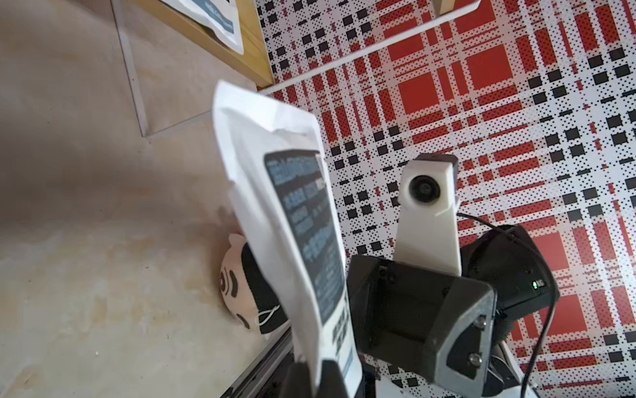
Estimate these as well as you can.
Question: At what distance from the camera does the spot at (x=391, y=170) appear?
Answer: 71.0 centimetres

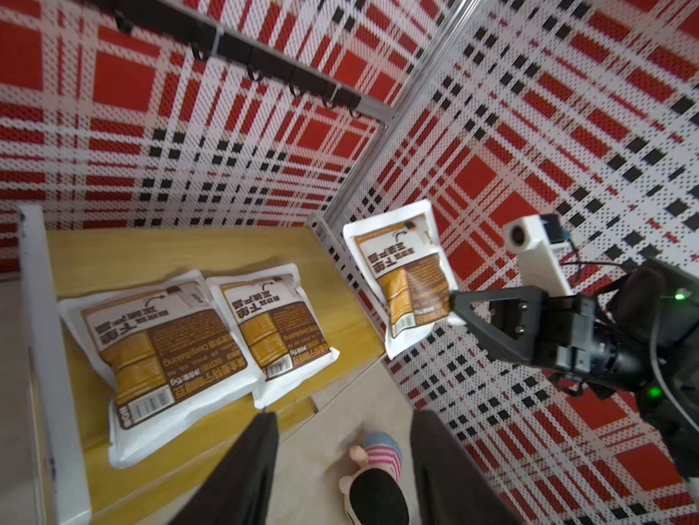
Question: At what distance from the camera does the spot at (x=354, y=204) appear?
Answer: 89.9 centimetres

